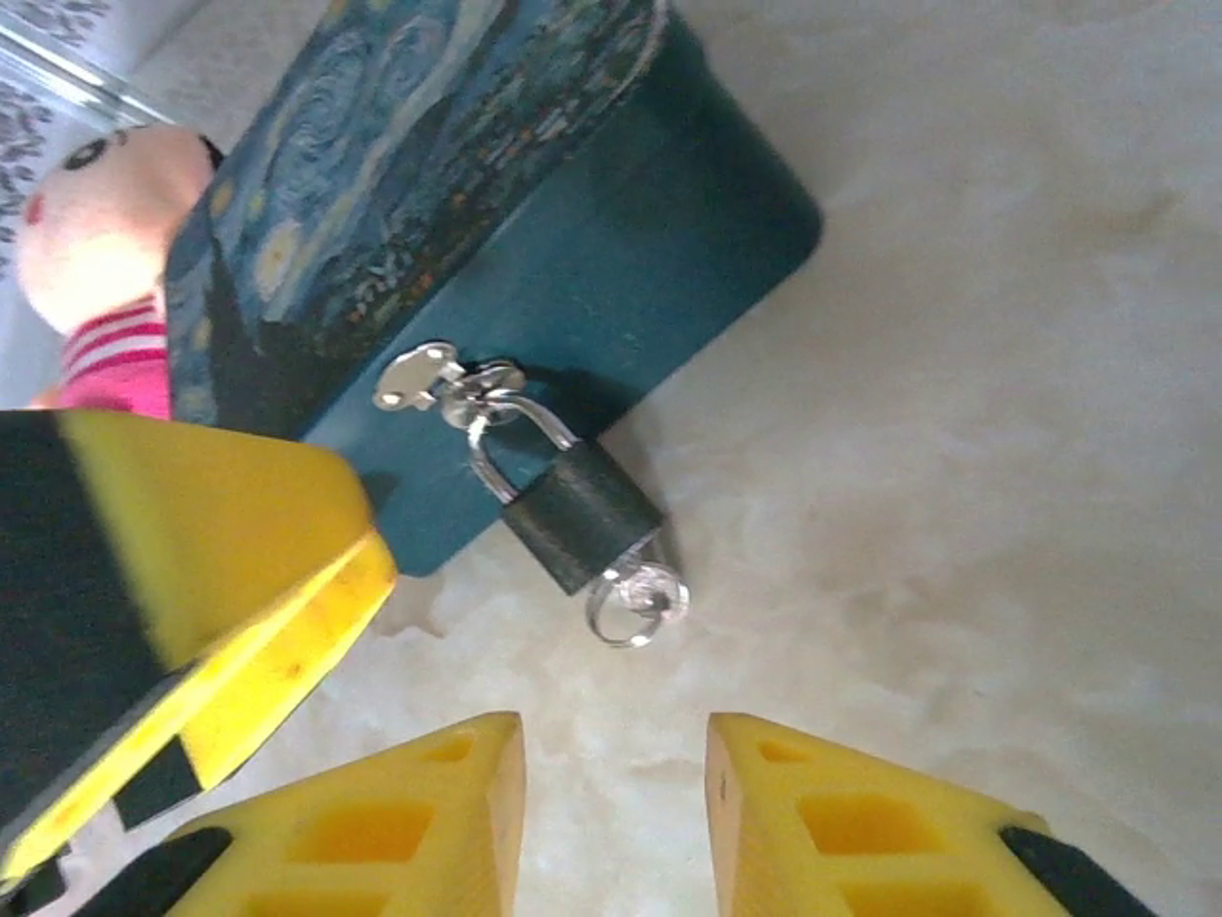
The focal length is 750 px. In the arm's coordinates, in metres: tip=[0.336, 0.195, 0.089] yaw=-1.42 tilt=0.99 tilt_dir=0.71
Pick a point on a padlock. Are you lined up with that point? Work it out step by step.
Padlock: pixel (583, 516)
Where the gripper would land if lowered straight down: (860, 741)
Error right in the image ~ -0.042 m
Error up in the image ~ 0.047 m
Image right, in the arm's axes = (cos(yaw), sin(yaw)) = (cos(-1.42), sin(-1.42)) = (0.150, -0.989)
Image up, in the arm's axes = (-sin(yaw), cos(yaw)) = (0.989, 0.150)
Move = error right * image right + error up * image up = -0.042 * (0.150, -0.989) + 0.047 * (0.989, 0.150) = (0.040, 0.049) m
Goal = tip + move = (0.336, 0.195) + (0.040, 0.049) = (0.376, 0.244) m
Distance to move = sqrt(0.040**2 + 0.049**2) = 0.063 m
Lined up (within 0.02 m)? 0.063 >= 0.02, so no
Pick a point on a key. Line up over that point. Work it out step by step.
Key: pixel (631, 583)
Where the gripper would land if lowered straight down: (860, 741)
Error right in the image ~ -0.051 m
Error up in the image ~ 0.037 m
Image right, in the arm's axes = (cos(yaw), sin(yaw)) = (cos(-1.42), sin(-1.42)) = (0.150, -0.989)
Image up, in the arm's axes = (-sin(yaw), cos(yaw)) = (0.989, 0.150)
Move = error right * image right + error up * image up = -0.051 * (0.150, -0.989) + 0.037 * (0.989, 0.150) = (0.029, 0.056) m
Goal = tip + move = (0.336, 0.195) + (0.029, 0.056) = (0.365, 0.251) m
Distance to move = sqrt(0.029**2 + 0.056**2) = 0.063 m
Lined up to begin with (within 0.02 m)? 0.063 >= 0.02, so no
